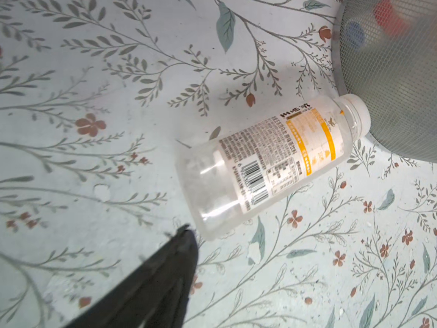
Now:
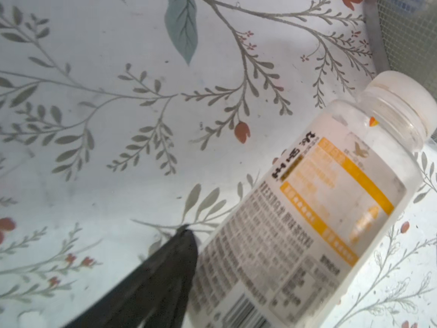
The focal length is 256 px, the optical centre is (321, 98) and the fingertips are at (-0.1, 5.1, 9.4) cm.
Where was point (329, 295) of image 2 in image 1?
[292, 182]
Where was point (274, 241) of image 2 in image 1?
[278, 143]
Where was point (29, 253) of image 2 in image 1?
[110, 146]
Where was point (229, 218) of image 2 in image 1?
[250, 127]
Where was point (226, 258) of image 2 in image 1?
[249, 142]
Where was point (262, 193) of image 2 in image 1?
[274, 121]
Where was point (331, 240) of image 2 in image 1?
[304, 156]
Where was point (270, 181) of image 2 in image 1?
[279, 117]
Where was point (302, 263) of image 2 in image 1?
[288, 159]
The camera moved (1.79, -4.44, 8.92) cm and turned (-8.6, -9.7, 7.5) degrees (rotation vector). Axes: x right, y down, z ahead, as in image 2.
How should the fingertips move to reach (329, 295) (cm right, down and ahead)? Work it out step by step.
Same point in image 1: (292, 182)
Lens distortion: small
With the camera's turn undone = (292, 182) rotated by (8.6, 9.7, -7.5) degrees = (344, 141)
Disparity in y = 141 - 295 = -154 px
Pixels from centre = 141 - 98 = 43 px
Depth = (focal length · move down - pixels from centre · move ahead) / disparity = (256 · (-4.44) - 43 · 8.92) / (-154) = (-1136.64 - 383.56) / (-154) = -1520.2 / (-154) = 9.9 cm
Right of the camera ≈ 0.3 cm
Down from the camera ≈ 7.1 cm
Offset = (right, down, depth) - fingertips = (0.3, 7.1, 9.9) - (-0.1, 5.1, 9.4) = (0.4, 2.0, 0.5) cm
Between the fingers? no
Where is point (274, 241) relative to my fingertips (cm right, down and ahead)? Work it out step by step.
Same point in image 1: (278, 143)
Lens distortion: small
With the camera's turn undone = (278, 143) rotated by (8.6, 9.7, -7.5) degrees = (326, 106)
Disparity in y = 106 - 241 = -135 px
Pixels from centre = 106 - 98 = 8 px
Depth = (focal length · move down - pixels from centre · move ahead) / disparity = (256 · (-4.44) - 8 · 8.92) / (-135) = (-1136.64 - 71.36) / (-135) = -1208 / (-135) = 8.9 cm
Right of the camera ≈ -1.6 cm
Down from the camera ≈ 4.7 cm
Offset = (right, down, depth) - fingertips = (-1.6, 4.7, 8.9) - (-0.1, 5.1, 9.4) = (-1.5, -0.4, -0.5) cm
Between the fingers? yes
